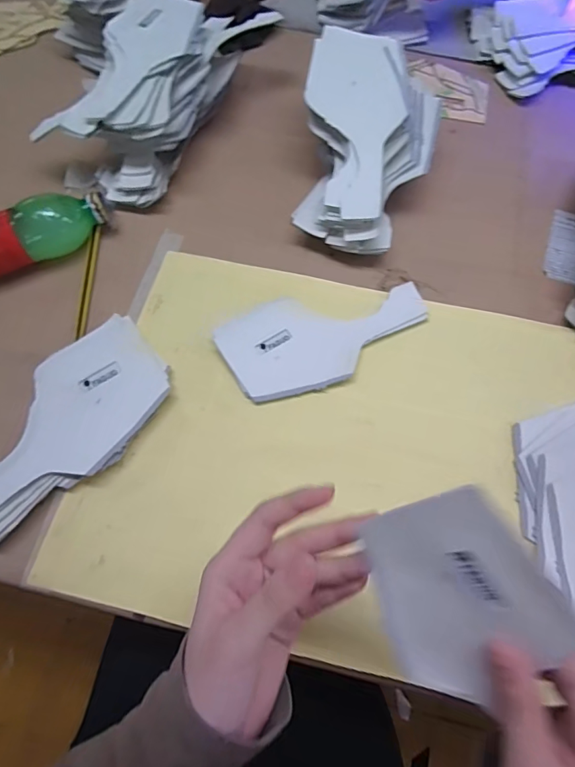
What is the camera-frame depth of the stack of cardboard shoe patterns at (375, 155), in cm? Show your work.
Edges: (385, 37), (342, 252)
True size parallel to the image plane ≈ 22.2 cm
Size in pixels = sqrt((385 - 342)^2 + (252 - 37)^2) = 219 px
Focal length ≈ 460 px
Distance = focal length * true size / size in pixels = 460 * 22.2 / 219 = 46.6 cm
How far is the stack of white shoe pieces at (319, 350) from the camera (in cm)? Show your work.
Edges: (222, 358), (426, 312)
True size parallel to the image plane ≈ 20.0 cm
Size in pixels = sqrt((426 - 222)^2 + (358 - 312)^2) = 209 px
Distance = focal length * true size / size in pixels = 460 * 20.0 / 209 = 44.0 cm
